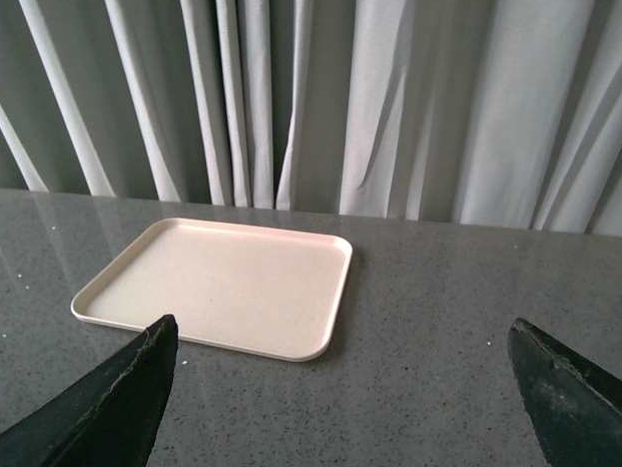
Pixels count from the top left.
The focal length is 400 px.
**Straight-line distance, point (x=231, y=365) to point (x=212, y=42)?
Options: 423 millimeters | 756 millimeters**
423 millimeters

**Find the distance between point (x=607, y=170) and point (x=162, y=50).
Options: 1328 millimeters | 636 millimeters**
636 millimeters

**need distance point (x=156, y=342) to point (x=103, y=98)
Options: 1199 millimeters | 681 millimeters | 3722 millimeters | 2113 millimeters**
681 millimeters

